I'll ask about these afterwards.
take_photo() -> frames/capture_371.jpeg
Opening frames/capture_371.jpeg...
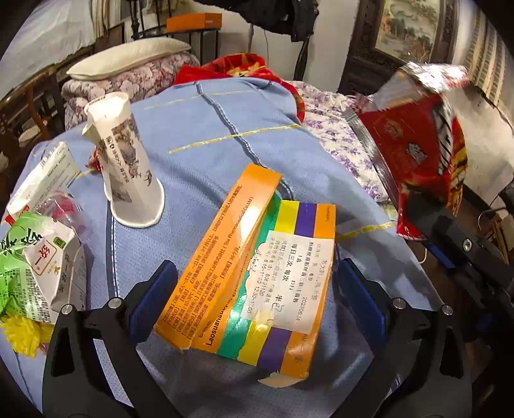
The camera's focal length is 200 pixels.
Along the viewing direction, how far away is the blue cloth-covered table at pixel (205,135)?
The camera is 206 millimeters from the blue cloth-covered table at pixel (205,135).

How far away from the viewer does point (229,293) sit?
Around 86 millimeters.

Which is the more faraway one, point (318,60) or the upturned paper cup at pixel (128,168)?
Point (318,60) is the farther one.

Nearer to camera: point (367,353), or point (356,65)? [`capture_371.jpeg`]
Going with point (367,353).

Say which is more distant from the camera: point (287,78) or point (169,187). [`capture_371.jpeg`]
That's point (287,78).

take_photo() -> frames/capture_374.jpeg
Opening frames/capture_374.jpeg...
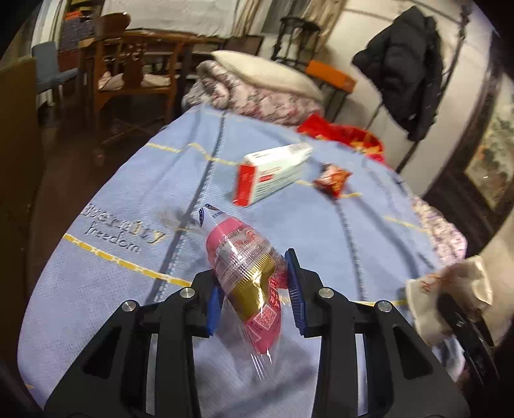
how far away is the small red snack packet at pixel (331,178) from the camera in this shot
It's about 244 millimeters away.

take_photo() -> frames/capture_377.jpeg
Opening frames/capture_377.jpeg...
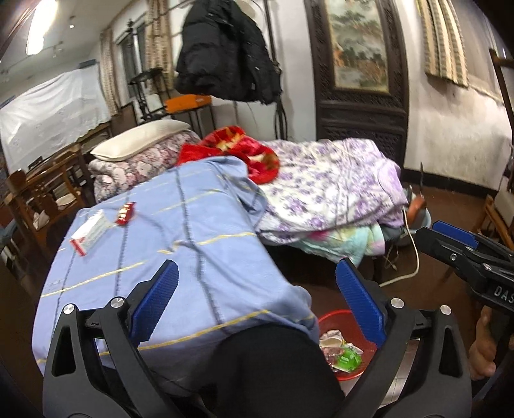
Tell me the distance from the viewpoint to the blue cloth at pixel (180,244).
Around 279 millimeters.

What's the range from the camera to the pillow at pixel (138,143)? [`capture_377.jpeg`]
Estimated at 1021 millimeters.

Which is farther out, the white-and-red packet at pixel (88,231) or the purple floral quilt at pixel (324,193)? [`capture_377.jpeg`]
My answer is the purple floral quilt.

